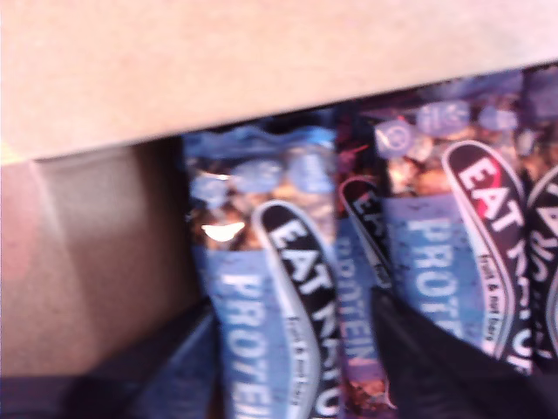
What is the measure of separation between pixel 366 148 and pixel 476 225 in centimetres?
4.0

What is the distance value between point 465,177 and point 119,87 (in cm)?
8.9

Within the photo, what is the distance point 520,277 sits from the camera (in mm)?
112

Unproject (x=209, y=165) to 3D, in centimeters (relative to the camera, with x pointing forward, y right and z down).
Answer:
(10.3, -2.0, -1.3)

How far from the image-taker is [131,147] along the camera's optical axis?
0.108 meters

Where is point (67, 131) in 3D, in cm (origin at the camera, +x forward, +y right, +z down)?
(7.3, -4.0, -1.5)

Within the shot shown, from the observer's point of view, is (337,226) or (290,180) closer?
(290,180)

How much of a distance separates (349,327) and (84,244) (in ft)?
0.313

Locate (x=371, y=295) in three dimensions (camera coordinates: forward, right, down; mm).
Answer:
(130, 29, 27)

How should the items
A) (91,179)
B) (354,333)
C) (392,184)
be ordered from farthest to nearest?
(354,333) → (392,184) → (91,179)

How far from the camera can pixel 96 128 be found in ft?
0.236

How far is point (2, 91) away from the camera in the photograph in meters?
0.069

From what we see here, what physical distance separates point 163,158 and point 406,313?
0.277ft

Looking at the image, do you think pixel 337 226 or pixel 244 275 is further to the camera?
pixel 337 226

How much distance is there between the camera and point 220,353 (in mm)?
118

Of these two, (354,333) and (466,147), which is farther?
(354,333)

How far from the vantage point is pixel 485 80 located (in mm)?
102

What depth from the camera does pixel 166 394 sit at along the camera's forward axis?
8.7 centimetres

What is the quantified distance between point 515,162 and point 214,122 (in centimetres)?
8.3

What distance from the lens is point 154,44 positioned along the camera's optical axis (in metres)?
0.061

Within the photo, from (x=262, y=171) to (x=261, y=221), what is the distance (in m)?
0.013

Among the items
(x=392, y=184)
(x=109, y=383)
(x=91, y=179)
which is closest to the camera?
(x=109, y=383)

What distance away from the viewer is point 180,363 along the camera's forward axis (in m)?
0.093
